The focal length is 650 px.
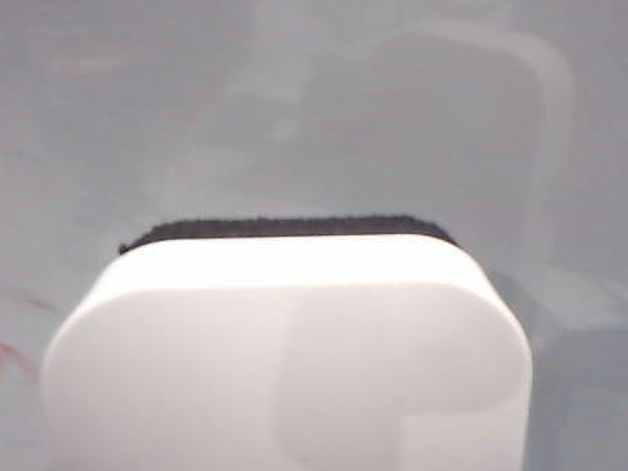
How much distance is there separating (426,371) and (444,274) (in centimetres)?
1.2

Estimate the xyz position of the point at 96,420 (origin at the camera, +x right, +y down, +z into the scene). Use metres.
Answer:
(-0.025, 0.021, 0.076)

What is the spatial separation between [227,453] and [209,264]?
0.075 feet

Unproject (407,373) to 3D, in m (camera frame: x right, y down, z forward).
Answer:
(0.011, 0.016, 0.075)

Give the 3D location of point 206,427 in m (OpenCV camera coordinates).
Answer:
(-0.013, 0.023, 0.077)

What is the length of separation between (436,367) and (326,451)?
0.056 ft

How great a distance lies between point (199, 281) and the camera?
0.238ft

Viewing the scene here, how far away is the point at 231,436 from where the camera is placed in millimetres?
77

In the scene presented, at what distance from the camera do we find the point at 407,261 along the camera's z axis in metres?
0.075

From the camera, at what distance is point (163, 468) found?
0.261 feet

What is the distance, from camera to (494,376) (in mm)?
76

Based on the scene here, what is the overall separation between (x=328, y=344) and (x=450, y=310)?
0.014 meters

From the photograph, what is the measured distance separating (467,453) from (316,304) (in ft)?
0.091

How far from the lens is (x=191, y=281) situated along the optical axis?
73 millimetres

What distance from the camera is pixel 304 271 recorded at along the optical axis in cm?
7.4

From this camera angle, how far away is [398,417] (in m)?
0.076

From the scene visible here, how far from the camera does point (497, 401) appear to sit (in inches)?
3.03
